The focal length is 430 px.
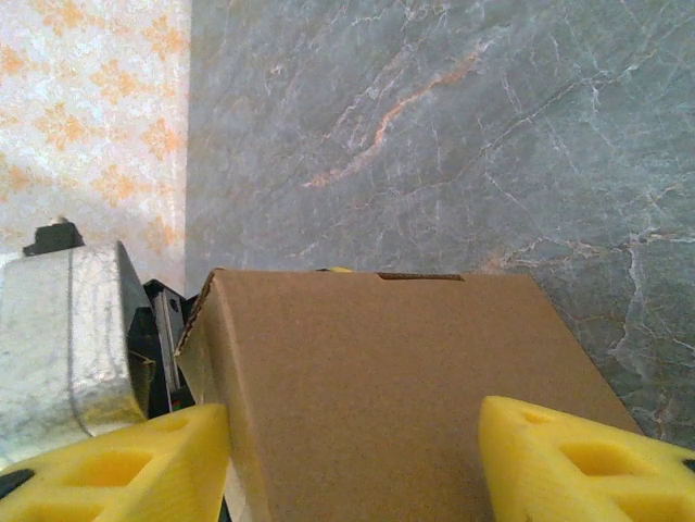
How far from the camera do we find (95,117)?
0.574m

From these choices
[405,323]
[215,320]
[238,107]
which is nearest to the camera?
[215,320]

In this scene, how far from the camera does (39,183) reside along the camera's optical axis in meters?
0.554

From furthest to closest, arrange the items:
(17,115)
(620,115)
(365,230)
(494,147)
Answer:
(17,115) > (365,230) > (494,147) > (620,115)

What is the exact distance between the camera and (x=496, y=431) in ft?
0.274

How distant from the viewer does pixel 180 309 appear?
16.9 cm

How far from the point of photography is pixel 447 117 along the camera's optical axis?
0.715ft

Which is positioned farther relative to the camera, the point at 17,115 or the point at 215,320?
the point at 17,115

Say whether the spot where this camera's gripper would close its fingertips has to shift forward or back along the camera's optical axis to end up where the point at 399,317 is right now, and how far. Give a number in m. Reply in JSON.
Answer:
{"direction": "forward", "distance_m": 0.028}

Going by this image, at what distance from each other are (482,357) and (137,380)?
93 mm

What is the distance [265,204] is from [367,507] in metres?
0.347

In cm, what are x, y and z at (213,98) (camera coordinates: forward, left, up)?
(51.9, 17.0, 19.5)

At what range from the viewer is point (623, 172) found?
0.152m

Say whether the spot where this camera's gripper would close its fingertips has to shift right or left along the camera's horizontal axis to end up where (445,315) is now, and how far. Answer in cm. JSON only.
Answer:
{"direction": "right", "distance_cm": 2.9}

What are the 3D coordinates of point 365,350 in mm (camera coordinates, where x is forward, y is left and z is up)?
(106, -3, -23)

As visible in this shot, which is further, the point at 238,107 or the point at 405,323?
the point at 238,107

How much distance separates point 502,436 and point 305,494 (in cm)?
3.9

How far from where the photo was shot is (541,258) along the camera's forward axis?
0.178m

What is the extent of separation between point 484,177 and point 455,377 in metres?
0.115

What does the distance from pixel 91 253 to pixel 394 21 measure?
22.5 cm

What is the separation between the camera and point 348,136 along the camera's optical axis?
11.44 inches

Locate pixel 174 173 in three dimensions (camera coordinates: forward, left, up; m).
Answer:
(0.645, 0.271, 0.128)

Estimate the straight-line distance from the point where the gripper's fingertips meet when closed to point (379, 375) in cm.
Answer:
1.3

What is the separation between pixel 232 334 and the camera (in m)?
0.089

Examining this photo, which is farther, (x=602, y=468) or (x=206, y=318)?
(x=206, y=318)

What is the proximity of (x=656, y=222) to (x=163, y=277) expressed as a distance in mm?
660

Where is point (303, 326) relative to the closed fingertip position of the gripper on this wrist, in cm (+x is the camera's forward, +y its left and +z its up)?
(0.6, 1.2, 1.9)
